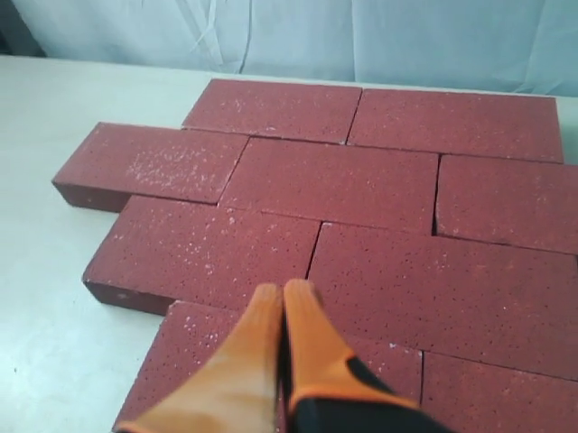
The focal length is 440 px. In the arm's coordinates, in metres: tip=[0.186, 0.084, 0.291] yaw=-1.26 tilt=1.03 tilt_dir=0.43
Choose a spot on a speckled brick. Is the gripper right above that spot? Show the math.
Speckled brick: pixel (518, 203)
Going straight down, the gripper lands: below the picture
Gap right in the picture ≈ 0.188 m
Gap up in the picture ≈ 0.229 m
Picture right, in the arm's axes = (cos(yaw), sin(yaw)) = (cos(-1.26), sin(-1.26)) = (0.306, -0.952)
Picture up, in the arm's axes = (-sin(yaw), cos(yaw)) = (0.952, 0.306)
Move = gap right * picture right + gap up * picture up = 0.188 * (0.306, -0.952) + 0.229 * (0.952, 0.306) = (0.276, -0.109) m
Target = tip + move = (0.186, 0.084) + (0.276, -0.109) = (0.462, -0.025) m
Length of the move = sqrt(0.276^2 + (-0.109)^2) = 0.297 m
Lined up (within 0.02 m)? 0.297 >= 0.02, so no
